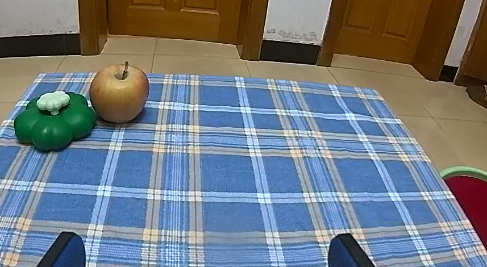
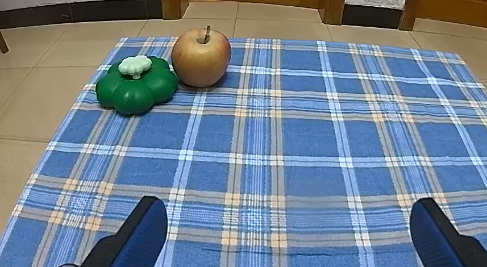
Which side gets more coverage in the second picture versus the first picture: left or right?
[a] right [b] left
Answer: b
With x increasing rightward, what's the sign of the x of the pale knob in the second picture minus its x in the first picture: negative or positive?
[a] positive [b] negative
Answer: a
